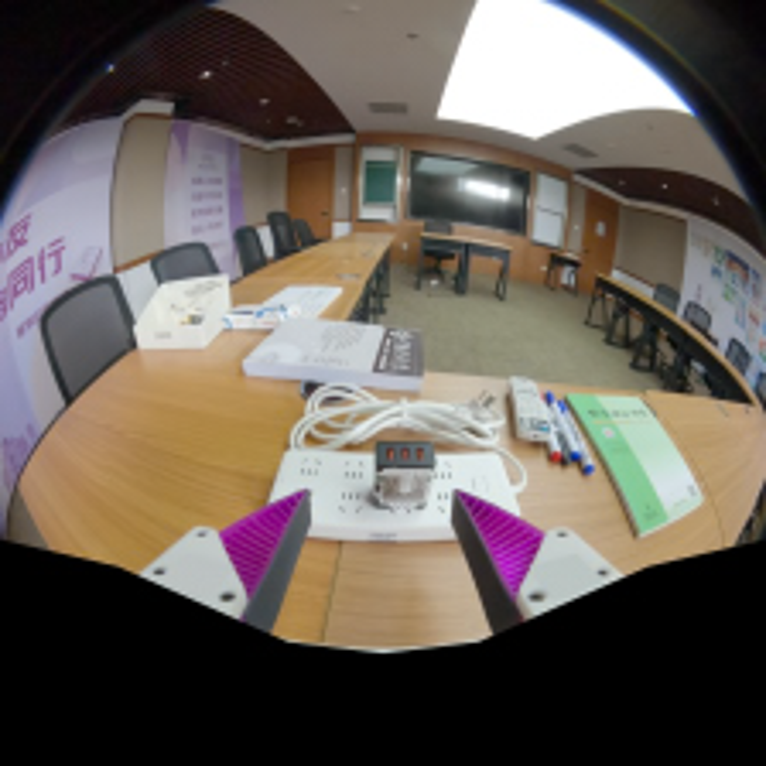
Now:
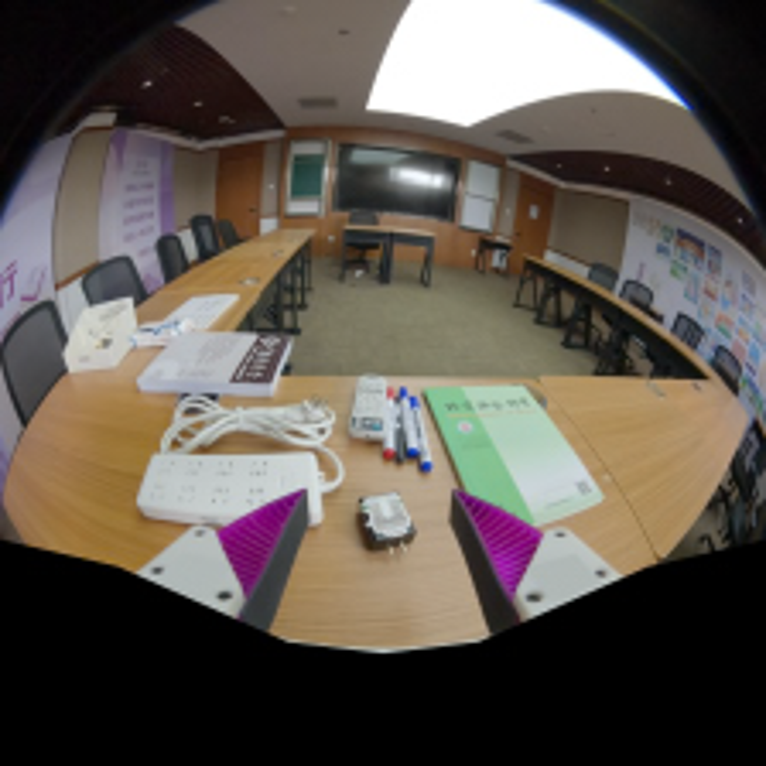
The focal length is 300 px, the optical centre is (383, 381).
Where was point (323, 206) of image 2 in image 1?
[396, 213]
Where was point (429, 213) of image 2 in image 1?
[498, 226]
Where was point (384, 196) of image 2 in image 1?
[455, 206]
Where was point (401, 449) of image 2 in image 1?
[566, 452]
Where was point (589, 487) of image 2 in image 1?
[695, 491]
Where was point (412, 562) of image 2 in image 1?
hidden
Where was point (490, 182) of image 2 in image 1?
[559, 197]
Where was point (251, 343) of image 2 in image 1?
[381, 334]
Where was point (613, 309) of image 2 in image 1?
[679, 332]
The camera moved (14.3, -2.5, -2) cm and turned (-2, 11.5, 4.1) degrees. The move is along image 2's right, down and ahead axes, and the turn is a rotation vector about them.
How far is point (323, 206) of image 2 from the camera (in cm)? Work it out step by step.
Match in image 1: (396, 213)
Lens distortion: too large to triangulate
Estimated depth ≈ 461.2 cm
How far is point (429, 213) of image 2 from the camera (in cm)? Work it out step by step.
Match in image 1: (498, 226)
Lens distortion: too large to triangulate
Estimated depth ≈ 495.2 cm
